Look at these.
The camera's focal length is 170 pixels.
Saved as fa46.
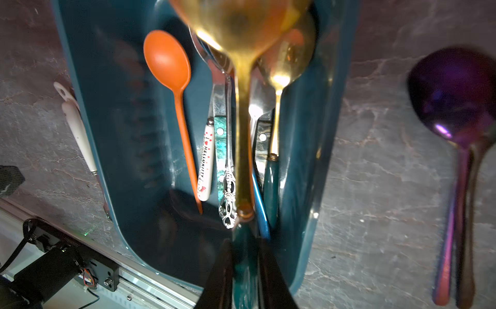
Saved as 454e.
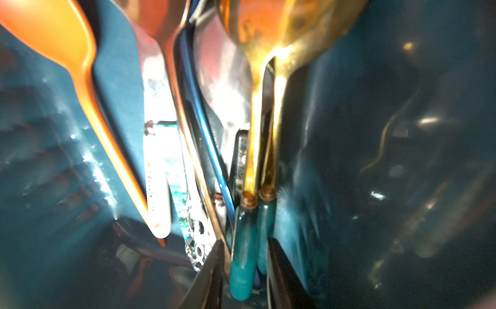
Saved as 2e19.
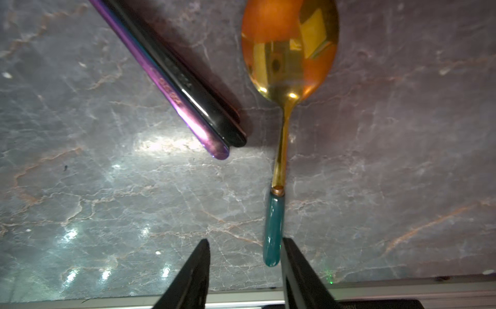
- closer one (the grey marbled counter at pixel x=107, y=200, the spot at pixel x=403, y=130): the spot at pixel x=403, y=130
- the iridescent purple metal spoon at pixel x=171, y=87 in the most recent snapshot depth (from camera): 3.3 in
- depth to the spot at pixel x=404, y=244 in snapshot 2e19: 6.3 in
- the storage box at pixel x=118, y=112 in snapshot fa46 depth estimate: 5.6 in
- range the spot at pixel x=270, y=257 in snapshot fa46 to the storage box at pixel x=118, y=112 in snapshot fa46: 6.0 in
